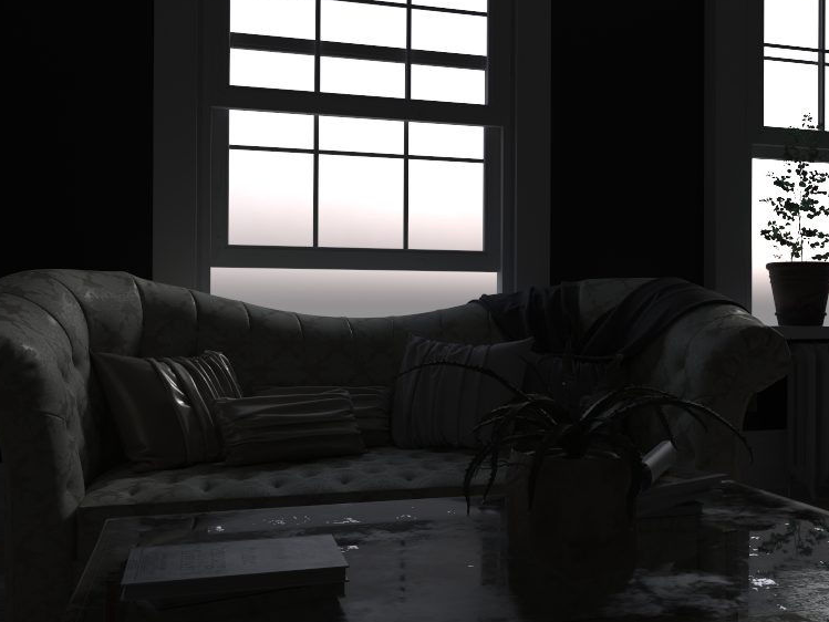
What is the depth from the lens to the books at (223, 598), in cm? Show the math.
Edges: (150, 605), (321, 591)
True size across the view ≈ 27.1 cm
Size in the image = √((321 - 150)² + (605 - 591)²) = 172 px
Focal length ≈ 980 px
Depth = focal length × true size / size in the image = 980 × 27.1 / 172 = 154.4 cm
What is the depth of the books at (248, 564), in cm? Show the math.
Edges: (123, 575), (347, 563)
True size across the view ≈ 34.0 cm
Size in the image = √((347 - 123)² + (575 - 563)²) = 224 px
Depth = focal length × true size / size in the image = 980 × 34.0 / 224 = 148.8 cm
